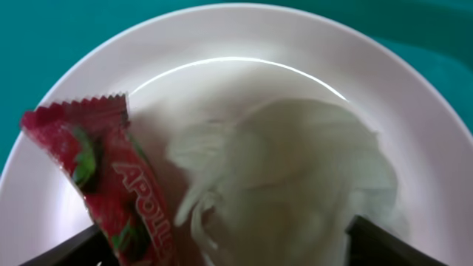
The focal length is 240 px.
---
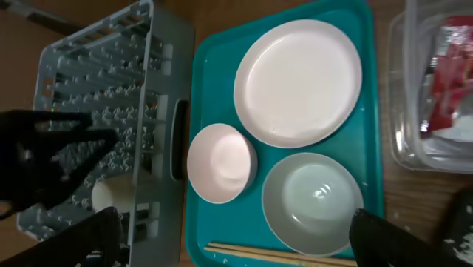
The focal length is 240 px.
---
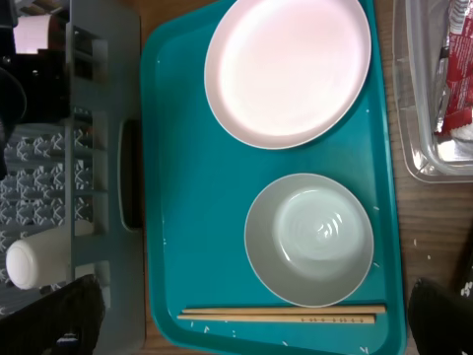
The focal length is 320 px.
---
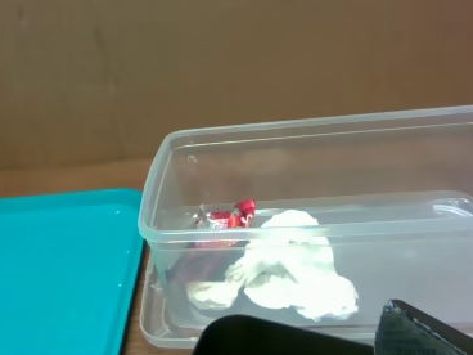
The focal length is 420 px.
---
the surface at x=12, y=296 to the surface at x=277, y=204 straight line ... 285 millimeters
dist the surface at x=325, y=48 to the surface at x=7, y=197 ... 487 millimeters
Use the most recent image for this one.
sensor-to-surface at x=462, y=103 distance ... 626 millimeters
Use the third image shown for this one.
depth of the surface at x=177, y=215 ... 422 millimeters
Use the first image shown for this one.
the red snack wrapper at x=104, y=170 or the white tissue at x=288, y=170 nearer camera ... the red snack wrapper
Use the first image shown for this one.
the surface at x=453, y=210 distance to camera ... 85 millimeters
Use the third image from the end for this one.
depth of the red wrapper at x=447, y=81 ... 244 millimeters
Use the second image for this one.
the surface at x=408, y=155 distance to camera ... 276 millimeters
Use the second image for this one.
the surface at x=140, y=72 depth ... 541 millimeters
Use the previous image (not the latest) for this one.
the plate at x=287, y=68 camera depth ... 347 millimeters
